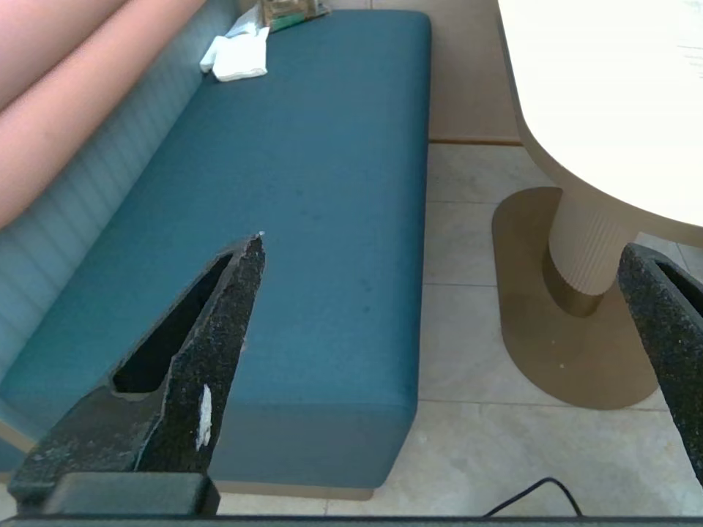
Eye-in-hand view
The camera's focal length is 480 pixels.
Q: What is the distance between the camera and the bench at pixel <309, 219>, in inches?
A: Roughly 29.2 inches
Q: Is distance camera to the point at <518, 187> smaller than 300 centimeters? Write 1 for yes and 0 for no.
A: 1
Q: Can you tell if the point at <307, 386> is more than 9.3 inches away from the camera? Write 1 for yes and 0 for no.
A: 1
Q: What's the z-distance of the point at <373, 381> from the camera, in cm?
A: Roughly 54.8 centimeters
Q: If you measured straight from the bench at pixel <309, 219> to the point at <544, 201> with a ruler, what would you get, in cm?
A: Roughly 86.4 centimeters
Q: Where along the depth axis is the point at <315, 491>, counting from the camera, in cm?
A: Roughly 83.4 centimeters
